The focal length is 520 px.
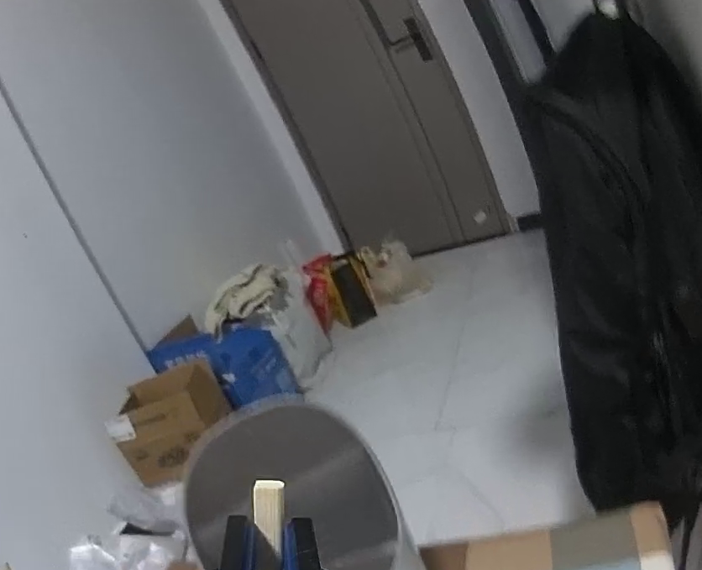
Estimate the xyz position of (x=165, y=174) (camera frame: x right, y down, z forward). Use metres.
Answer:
(-0.630, -0.411, 1.721)

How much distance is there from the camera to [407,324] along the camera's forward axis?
1871 millimetres

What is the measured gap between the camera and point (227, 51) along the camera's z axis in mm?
2375

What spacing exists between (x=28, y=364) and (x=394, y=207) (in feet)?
6.231

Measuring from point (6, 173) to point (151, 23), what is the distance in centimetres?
112.4

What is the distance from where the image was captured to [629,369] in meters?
0.349

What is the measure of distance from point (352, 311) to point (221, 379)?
30.99 inches

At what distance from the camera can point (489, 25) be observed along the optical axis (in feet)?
2.547

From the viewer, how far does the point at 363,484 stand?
0.261m

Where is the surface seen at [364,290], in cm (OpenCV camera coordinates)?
(5.1, 1.9, 202.7)

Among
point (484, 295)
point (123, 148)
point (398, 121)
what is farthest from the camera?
point (398, 121)

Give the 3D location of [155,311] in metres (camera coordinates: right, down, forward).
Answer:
(-0.587, 0.067, 1.491)

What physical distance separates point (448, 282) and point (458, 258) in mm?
279

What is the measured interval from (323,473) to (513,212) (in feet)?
7.588

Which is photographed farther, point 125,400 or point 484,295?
point 484,295

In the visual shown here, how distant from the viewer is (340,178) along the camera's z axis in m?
2.586

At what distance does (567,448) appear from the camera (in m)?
0.978

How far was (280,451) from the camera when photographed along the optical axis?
284 millimetres

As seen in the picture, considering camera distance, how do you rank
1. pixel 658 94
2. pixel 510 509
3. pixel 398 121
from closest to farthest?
1. pixel 658 94
2. pixel 510 509
3. pixel 398 121

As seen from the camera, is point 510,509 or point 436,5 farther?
point 436,5

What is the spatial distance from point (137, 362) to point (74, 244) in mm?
383

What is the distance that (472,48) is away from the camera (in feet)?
6.930

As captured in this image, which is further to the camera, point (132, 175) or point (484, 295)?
point (484, 295)
